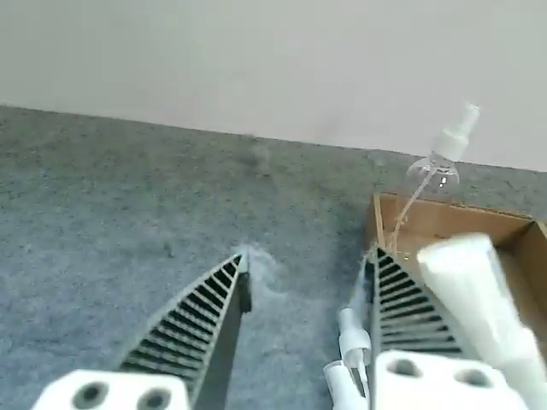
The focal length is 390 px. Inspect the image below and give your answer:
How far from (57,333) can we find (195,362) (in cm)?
22.8

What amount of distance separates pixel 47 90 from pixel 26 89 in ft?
0.080

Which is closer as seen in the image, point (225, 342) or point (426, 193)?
point (225, 342)

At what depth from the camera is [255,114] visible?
0.463m

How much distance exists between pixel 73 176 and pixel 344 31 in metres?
0.311

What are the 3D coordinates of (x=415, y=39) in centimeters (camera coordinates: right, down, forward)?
(14.6, -16.8, 39.6)

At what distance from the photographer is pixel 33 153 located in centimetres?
41.2

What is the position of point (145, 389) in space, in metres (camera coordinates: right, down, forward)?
(-0.024, 0.035, 0.073)

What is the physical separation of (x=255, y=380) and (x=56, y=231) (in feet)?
0.699

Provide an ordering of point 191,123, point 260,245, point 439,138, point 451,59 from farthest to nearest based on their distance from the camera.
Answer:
point 191,123 > point 451,59 > point 260,245 > point 439,138

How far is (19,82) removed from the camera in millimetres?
450

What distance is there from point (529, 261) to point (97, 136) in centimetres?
46.1

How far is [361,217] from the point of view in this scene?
390 millimetres

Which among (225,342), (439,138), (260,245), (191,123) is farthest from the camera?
(191,123)

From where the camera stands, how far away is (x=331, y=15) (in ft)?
1.259

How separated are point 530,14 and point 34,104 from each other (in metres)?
0.547

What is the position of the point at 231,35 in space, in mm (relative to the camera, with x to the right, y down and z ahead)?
(-43, -176, 403)

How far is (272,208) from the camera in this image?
38.5cm

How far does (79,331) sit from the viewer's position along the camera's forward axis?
26.8cm

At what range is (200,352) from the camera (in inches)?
3.52

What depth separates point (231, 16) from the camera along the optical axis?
1.275 feet

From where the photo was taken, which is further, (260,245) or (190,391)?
(260,245)
